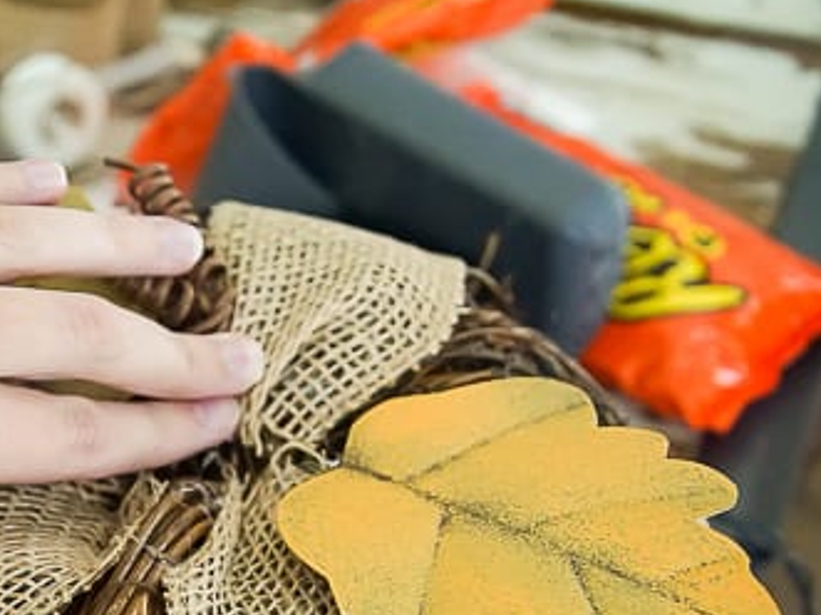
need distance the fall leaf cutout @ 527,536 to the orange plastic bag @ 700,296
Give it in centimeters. 22.7 centimeters
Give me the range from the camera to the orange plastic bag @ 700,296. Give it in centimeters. 61.3 centimeters
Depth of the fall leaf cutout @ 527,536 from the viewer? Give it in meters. 0.423 meters
